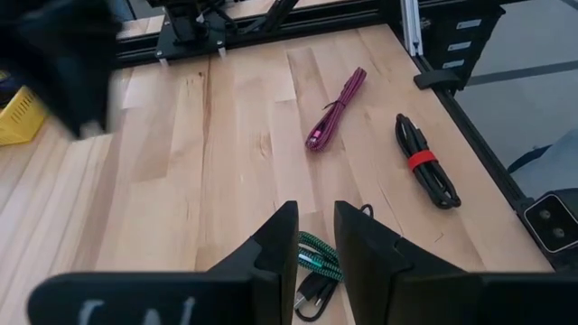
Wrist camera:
| distance camera to the spot at pixel (517,96) | 58.8 inches |
| depth reading for the spot at pixel (179,197) | 13.9 inches |
| deeper of the spot at pixel (521,191) and the spot at pixel (438,31) | the spot at pixel (438,31) |
